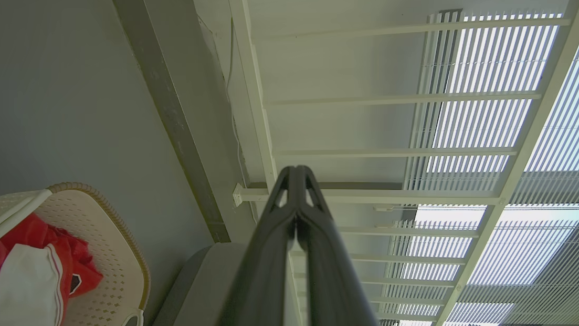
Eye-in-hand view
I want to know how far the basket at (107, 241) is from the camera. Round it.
Roughly 0.43 m.
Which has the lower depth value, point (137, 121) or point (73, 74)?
I'd say point (73, 74).
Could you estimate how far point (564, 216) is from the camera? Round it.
It's 1.11 m away.
